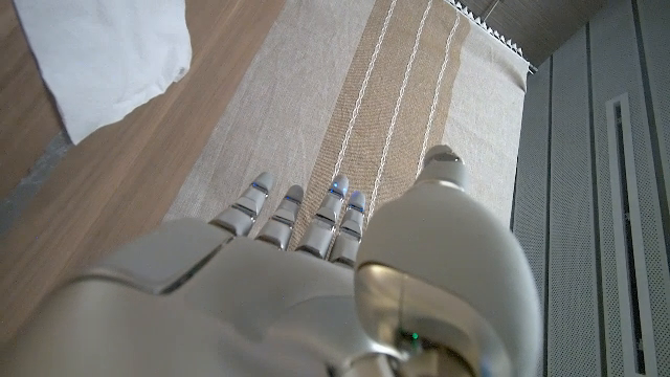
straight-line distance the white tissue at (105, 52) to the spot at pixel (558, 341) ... 63.2 inches
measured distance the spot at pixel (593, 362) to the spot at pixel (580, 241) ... 18.1 inches
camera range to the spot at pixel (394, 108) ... 25.3 inches
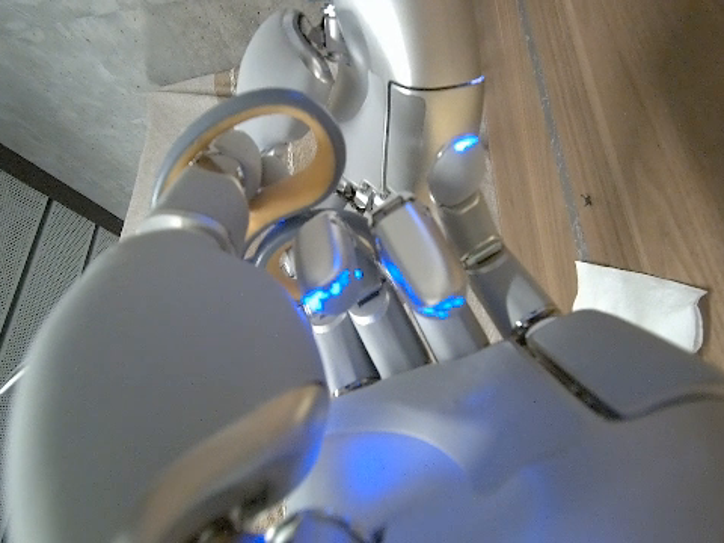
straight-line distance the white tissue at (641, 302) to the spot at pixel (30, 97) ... 57.9 inches
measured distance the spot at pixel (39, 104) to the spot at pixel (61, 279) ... 23.4 inches
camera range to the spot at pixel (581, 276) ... 12.5 inches
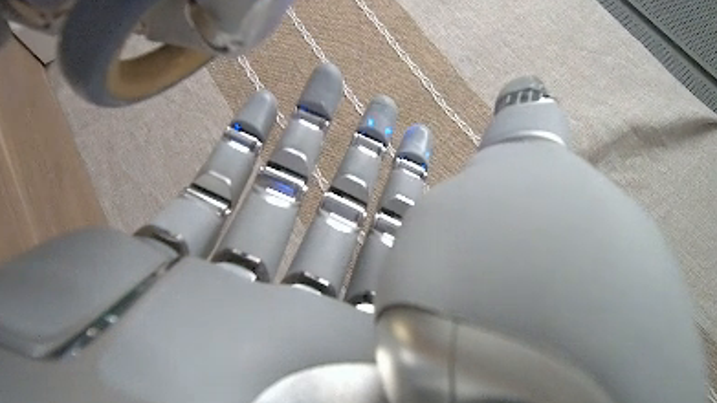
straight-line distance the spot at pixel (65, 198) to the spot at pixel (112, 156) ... 5.1 inches
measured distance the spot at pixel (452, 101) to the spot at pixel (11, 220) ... 21.0 inches
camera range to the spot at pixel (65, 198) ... 19.0 inches
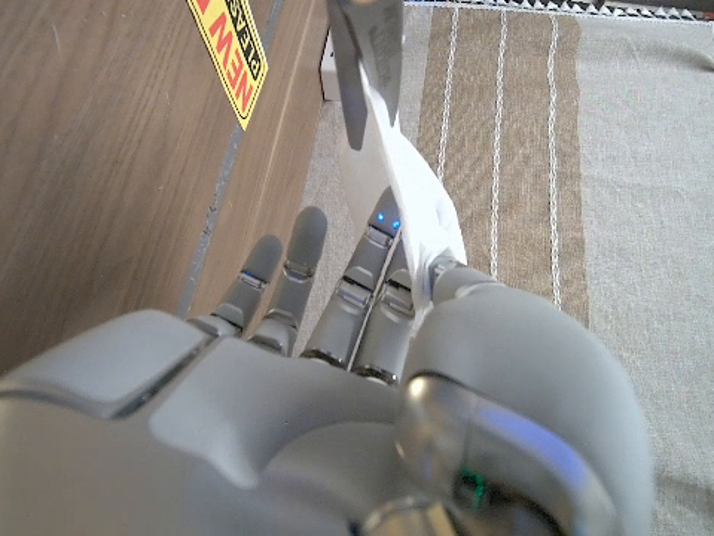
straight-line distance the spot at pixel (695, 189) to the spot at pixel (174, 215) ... 33.8 inches
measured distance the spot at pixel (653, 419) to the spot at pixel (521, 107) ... 22.5 inches
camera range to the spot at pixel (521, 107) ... 27.1 inches
